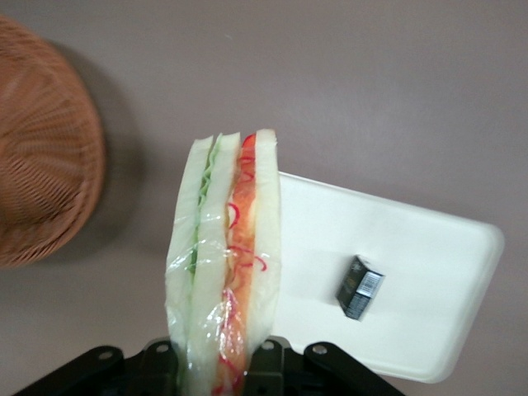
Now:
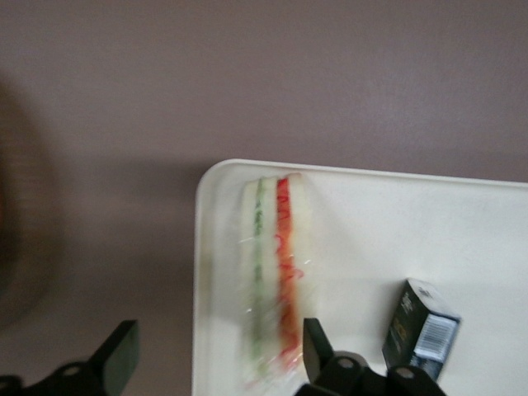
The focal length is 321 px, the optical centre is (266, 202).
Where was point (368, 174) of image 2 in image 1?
[345, 190]
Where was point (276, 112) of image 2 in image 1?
[299, 145]
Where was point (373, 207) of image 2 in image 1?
[344, 210]
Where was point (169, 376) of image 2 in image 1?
hidden
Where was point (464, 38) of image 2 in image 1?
[407, 125]
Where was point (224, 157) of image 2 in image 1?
hidden
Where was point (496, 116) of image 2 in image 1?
[417, 170]
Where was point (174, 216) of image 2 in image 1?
hidden
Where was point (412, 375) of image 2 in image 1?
on the gripper
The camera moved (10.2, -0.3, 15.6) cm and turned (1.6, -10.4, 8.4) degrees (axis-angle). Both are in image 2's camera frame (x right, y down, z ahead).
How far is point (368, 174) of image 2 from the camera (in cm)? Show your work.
In image 1: (345, 190)
Lens distortion: small
Without the rotation = (345, 190) rotated by (-1.6, 10.4, -8.4) degrees = (408, 182)
Parallax in x = 408 − 368 = 40 px
Pixels from centre = 408 − 266 = 142 px
Depth = (focal length × move right − pixels from centre × move ahead) ÷ parallax = (321 × 10.2 − 142 × 15.6) ÷ 40 = (3274.2 − 2215.2) ÷ 40 = 1059 ÷ 40 = 26.5 cm
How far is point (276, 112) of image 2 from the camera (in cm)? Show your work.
In image 1: (299, 145)
Lens distortion: small
Without the rotation = (299, 145) rotated by (-1.6, 10.4, -8.4) degrees = (351, 144)
Parallax in x = 351 − 276 = 75 px
Pixels from centre = 351 − 266 = 85 px
Depth = (focal length × move right − pixels from centre × move ahead) ÷ parallax = (321 × 10.2 − 85 × 15.6) ÷ 75 = (3274.2 − 1326) ÷ 75 = 1948.2 ÷ 75 = 26.0 cm
